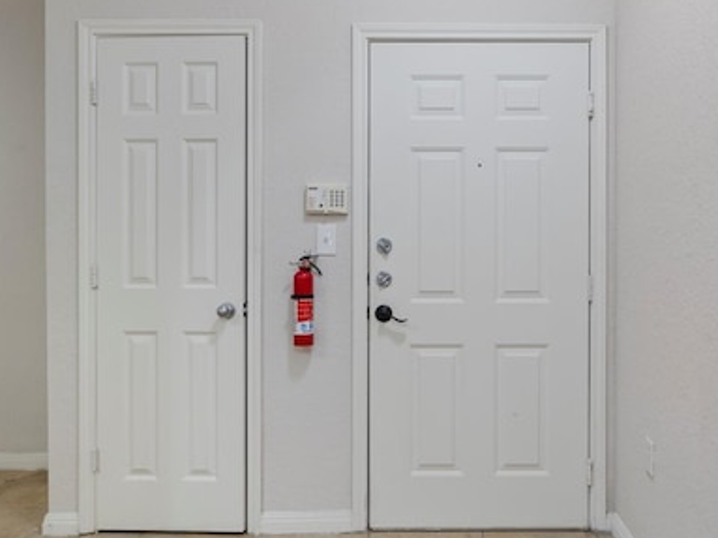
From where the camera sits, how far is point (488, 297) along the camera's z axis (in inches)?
98.5

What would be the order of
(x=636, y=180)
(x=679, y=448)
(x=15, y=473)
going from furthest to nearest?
(x=15, y=473)
(x=636, y=180)
(x=679, y=448)

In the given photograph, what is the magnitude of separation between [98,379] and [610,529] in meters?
2.22

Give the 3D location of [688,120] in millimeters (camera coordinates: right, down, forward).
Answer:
(960, -434, 1663)

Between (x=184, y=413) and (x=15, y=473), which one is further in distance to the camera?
(x=15, y=473)

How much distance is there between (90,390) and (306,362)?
2.96 ft

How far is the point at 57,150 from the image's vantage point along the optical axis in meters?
2.77

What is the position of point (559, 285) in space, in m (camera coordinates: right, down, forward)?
(0.84, 0.07, 2.45)

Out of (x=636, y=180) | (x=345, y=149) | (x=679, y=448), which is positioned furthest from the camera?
(x=345, y=149)

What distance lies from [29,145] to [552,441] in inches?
124

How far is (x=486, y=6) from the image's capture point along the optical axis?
251 centimetres

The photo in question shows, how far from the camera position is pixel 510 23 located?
2.49 meters

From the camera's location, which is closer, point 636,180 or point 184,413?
point 636,180

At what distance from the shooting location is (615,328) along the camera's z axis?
2.40 m

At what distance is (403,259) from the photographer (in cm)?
256

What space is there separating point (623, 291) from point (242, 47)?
6.07ft

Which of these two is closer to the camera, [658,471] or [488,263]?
[658,471]

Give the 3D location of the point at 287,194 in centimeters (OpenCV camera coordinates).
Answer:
(-28, -31, 262)

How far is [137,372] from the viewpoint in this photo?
2714 mm

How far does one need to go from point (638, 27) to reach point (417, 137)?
3.11 feet

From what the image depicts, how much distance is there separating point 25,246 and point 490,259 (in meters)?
2.60

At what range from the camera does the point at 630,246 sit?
2.21 metres

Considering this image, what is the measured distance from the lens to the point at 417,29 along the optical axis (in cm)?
255
